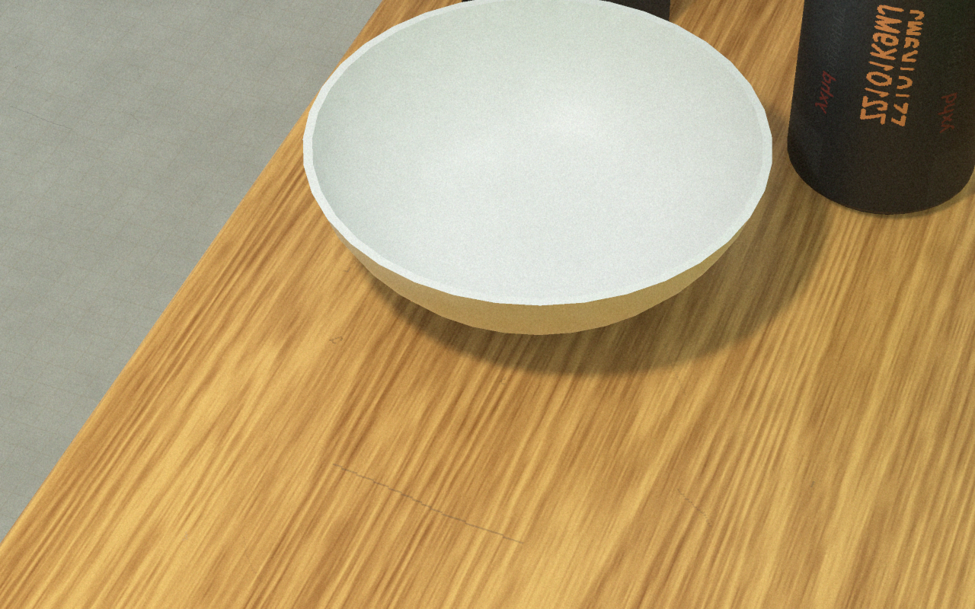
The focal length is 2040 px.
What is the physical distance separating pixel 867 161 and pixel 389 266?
174 millimetres

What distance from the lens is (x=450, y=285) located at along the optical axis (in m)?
0.68

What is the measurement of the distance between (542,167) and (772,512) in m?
0.17

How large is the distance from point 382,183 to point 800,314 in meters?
0.15

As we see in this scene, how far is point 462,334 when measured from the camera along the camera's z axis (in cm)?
67.0

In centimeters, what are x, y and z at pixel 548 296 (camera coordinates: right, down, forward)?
(2.0, -0.3, 67.6)

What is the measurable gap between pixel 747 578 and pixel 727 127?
166mm

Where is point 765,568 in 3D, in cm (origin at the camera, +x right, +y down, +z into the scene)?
(8.2, 7.8, 60.3)

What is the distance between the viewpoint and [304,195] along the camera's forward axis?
71.8 centimetres

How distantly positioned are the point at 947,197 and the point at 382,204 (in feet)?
0.64

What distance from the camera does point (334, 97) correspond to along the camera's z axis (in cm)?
68.5

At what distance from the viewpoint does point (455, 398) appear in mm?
651

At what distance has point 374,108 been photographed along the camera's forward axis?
70.3cm

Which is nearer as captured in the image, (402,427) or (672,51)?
(402,427)

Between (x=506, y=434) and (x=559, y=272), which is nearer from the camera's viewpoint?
(x=506, y=434)

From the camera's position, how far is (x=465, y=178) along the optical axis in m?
0.72

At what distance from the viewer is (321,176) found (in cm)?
66.4

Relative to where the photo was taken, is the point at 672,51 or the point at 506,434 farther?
the point at 672,51

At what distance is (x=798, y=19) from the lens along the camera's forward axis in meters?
0.78

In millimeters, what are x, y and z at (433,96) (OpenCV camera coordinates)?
(-19, -73, 717)

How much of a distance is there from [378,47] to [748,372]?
0.17 metres
